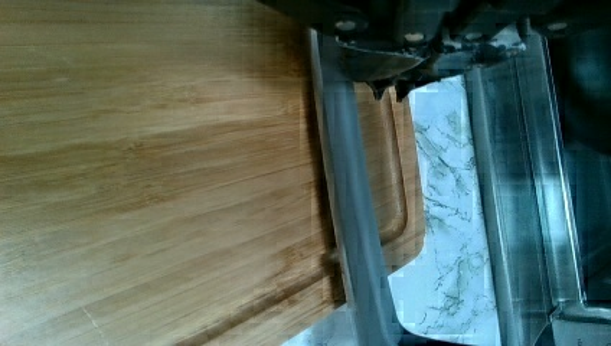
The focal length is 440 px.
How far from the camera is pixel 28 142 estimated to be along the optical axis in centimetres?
11.9

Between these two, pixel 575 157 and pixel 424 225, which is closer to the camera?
pixel 424 225

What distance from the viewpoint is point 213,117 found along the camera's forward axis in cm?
15.9

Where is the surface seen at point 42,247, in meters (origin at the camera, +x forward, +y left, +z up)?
(0.118, 0.072, -0.021)

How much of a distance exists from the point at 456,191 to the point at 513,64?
10.0 centimetres

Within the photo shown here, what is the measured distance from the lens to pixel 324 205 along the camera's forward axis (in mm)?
190

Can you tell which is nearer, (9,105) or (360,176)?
(9,105)

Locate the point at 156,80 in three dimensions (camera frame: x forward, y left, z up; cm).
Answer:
(14.6, 5.1, 2.9)

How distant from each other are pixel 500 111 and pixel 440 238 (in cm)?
10.7

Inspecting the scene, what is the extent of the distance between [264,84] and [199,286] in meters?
0.080

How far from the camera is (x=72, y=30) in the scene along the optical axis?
13.1cm

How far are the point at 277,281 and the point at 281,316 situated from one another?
0.042ft

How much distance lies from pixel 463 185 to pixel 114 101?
240 mm

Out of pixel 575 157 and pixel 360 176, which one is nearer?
pixel 360 176

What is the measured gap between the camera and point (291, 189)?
0.179 m

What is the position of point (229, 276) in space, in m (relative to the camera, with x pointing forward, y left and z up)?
(0.155, 0.029, -0.037)

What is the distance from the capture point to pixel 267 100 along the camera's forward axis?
0.577ft

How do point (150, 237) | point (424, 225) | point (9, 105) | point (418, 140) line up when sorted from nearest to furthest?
point (9, 105) → point (150, 237) → point (424, 225) → point (418, 140)

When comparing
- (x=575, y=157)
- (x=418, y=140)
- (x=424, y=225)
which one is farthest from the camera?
(x=575, y=157)

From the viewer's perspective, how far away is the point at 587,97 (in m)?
0.304

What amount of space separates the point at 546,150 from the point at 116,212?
27.7 centimetres

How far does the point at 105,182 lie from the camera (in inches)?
5.17

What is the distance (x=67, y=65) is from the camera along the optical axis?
0.421 ft
